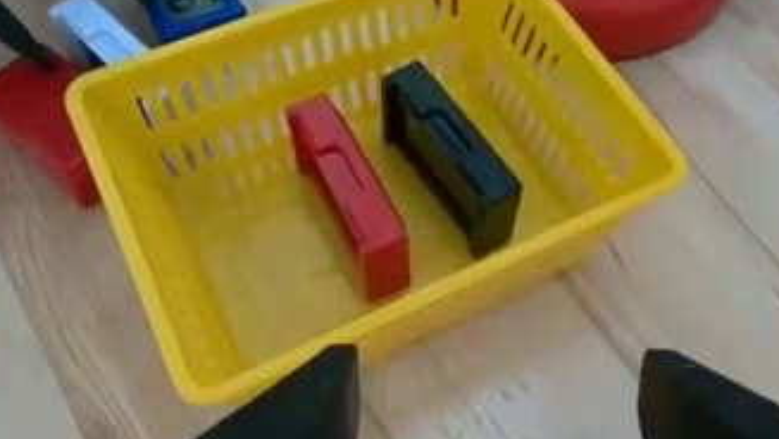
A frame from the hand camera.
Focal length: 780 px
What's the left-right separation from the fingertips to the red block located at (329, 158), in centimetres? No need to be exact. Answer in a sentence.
The side-to-side move that centers the gripper on the red block located at (329, 158) is 4cm left.
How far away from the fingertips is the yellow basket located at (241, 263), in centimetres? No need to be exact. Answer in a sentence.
From the fingertips, the distance to the yellow basket comes to 17cm.
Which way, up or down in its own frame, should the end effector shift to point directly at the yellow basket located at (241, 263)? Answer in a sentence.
For pointing at the yellow basket located at (241, 263), the required vertical shift in the end effector's frame is down.
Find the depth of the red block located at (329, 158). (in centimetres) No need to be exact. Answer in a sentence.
The camera sees the red block located at (329, 158) at a depth of 25cm.
